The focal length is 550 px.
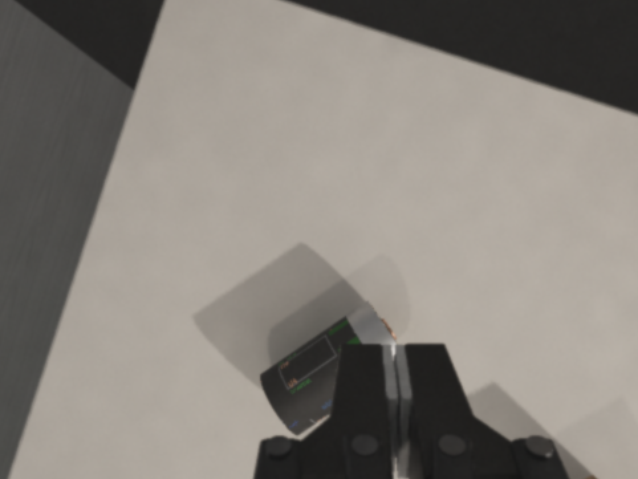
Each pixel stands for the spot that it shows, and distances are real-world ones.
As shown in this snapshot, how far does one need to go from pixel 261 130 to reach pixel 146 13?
783 mm

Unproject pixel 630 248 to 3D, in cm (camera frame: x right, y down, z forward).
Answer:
(15.6, 0.5, 27.1)

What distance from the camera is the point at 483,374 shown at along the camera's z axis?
27.2 centimetres

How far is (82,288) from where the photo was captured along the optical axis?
0.276m

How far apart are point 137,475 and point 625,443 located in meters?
0.242

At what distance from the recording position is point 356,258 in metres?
0.273

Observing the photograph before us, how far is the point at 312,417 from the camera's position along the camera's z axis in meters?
0.245

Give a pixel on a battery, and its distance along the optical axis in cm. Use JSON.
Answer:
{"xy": [315, 369], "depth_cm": 24.2}

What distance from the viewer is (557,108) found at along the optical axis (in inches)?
10.68

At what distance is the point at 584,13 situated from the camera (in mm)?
921

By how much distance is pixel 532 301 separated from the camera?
0.272 m

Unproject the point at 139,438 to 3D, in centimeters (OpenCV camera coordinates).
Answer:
(-8.7, 9.7, 27.6)

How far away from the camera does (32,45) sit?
0.546 meters
